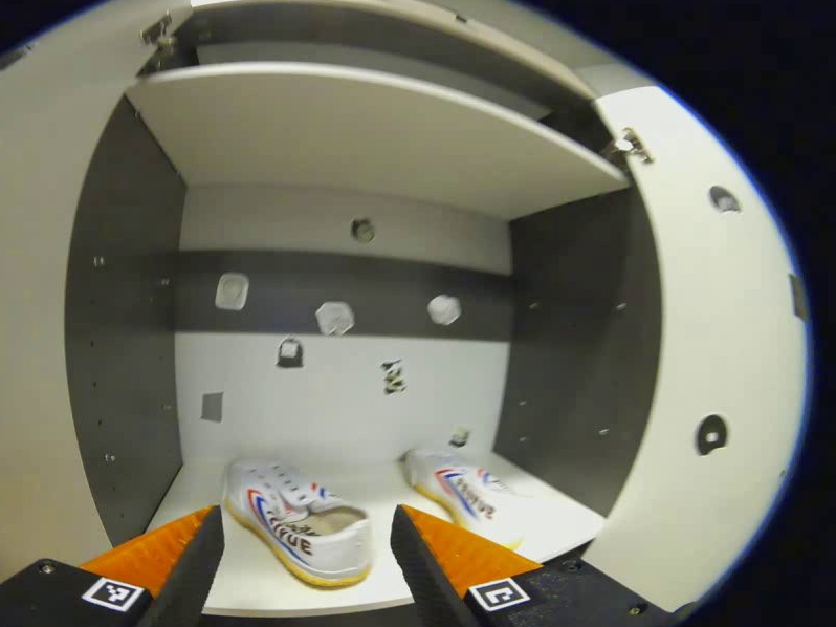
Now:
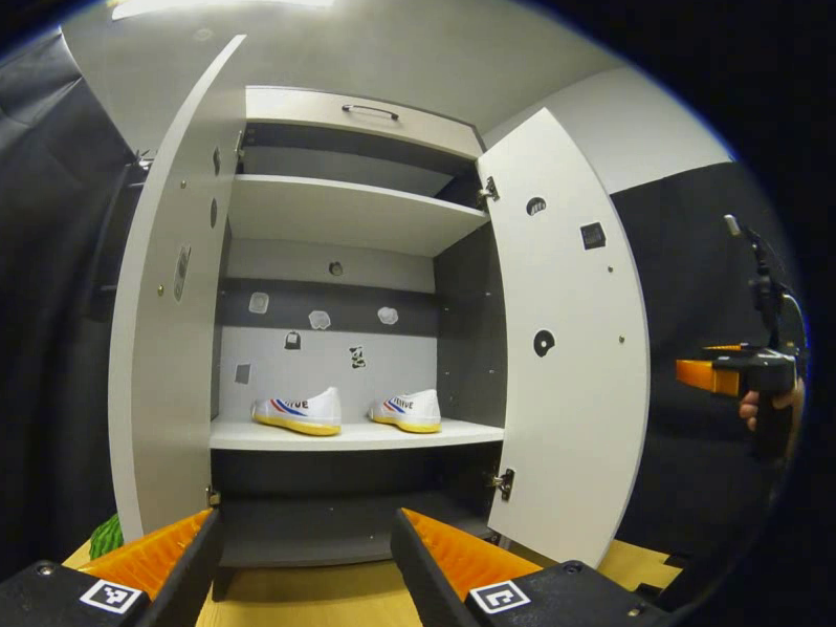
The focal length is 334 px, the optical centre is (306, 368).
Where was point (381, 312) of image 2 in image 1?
[434, 305]
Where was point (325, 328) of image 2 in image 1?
[343, 332]
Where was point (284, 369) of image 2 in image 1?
[277, 398]
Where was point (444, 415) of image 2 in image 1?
[505, 461]
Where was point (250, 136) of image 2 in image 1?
[211, 29]
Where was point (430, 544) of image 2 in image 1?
on the gripper
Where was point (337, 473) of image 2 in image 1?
hidden
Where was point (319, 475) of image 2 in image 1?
hidden
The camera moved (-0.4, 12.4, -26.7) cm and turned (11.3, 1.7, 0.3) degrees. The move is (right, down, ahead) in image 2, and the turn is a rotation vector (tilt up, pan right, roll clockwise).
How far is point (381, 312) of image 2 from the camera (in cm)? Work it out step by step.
In image 1: (434, 305)
Lens distortion: too large to triangulate
Depth ~ 69.3 cm
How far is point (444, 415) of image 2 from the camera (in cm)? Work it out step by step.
In image 1: (505, 461)
Lens distortion: too large to triangulate
Depth ~ 65.9 cm
